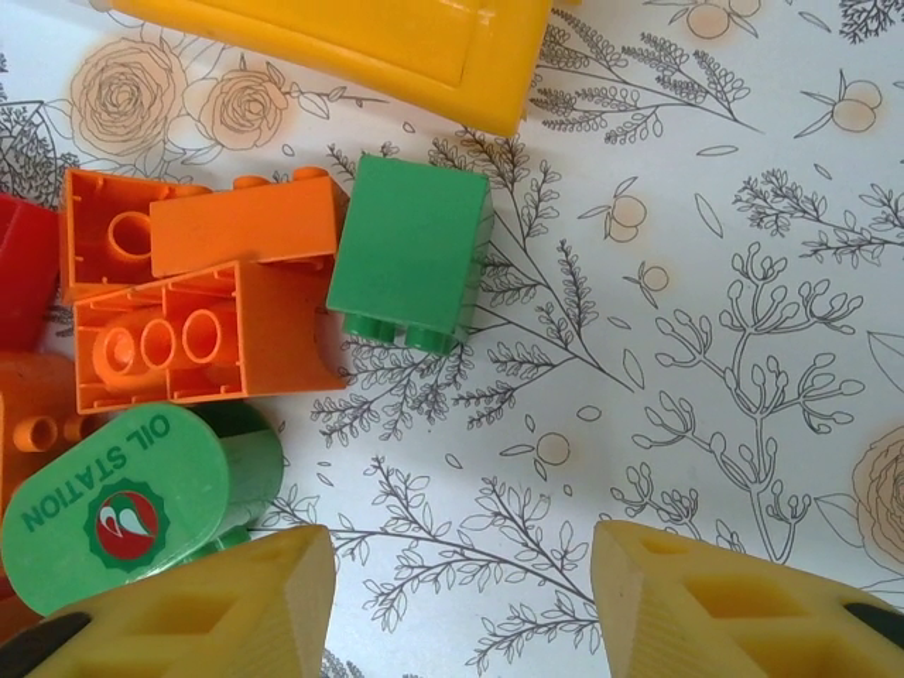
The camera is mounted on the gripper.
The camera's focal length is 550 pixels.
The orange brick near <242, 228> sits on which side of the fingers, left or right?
left
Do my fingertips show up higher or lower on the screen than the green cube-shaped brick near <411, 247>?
lower
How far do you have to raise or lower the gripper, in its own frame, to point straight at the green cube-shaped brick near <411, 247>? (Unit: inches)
1.4 up
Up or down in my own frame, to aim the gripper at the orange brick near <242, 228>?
up
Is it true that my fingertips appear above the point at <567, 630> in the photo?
yes
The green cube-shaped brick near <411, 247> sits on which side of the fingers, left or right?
left
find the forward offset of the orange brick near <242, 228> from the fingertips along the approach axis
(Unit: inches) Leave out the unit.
2.5
